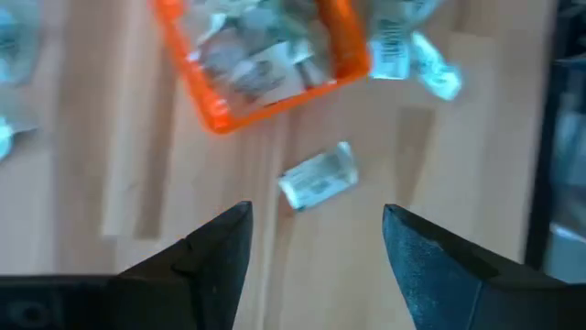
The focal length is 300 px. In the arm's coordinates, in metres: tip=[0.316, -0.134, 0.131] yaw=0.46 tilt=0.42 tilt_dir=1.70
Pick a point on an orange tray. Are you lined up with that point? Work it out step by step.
Orange tray: at (339, 15)
Going straight down, the gripper lands at: (285, 198)
Offset right in the picture ≈ 0.032 m
Offset up in the picture ≈ 0.126 m
Picture right, in the arm's axes = (cos(yaw), sin(yaw)) = (cos(0.46), sin(0.46)) = (0.896, 0.444)
Picture up, in the arm's axes = (-sin(yaw), cos(yaw)) = (-0.444, 0.896)
Move = offset right × picture right + offset up × picture up = 0.032 × (0.896, 0.444) + 0.126 × (-0.444, 0.896) = (-0.027, 0.127) m
New position = tip + move = (0.316, -0.134) + (-0.027, 0.127) = (0.289, -0.007) m
Distance to move = √((-0.027)² + 0.127²) = 0.130 m
Lined up (within 0.02 m)? 0.130 ≥ 0.02, so no
